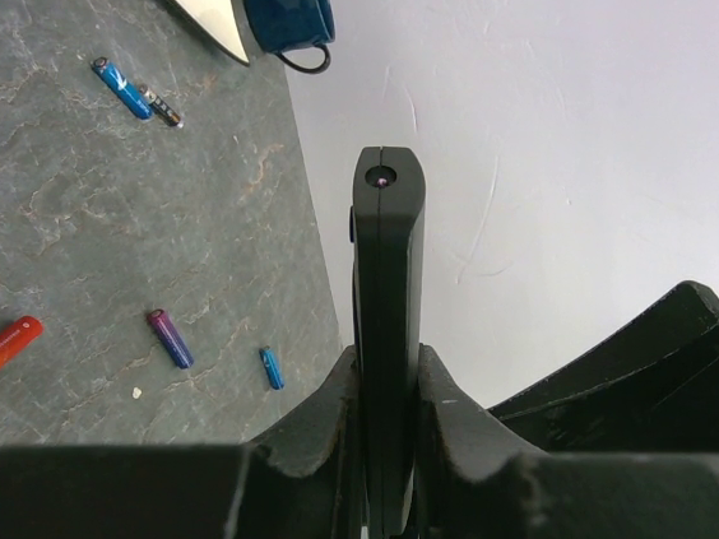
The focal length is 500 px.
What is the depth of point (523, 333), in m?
0.780
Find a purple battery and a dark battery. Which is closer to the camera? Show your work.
Purple battery: at (168, 335), depth ≈ 30.9 cm
Dark battery: at (175, 121), depth ≈ 36.0 cm
Depths: 30.9 < 36.0
Closer to the camera: purple battery
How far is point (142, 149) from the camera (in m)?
0.326
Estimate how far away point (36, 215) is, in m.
0.233
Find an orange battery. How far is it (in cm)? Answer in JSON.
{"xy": [22, 333], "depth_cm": 20.4}
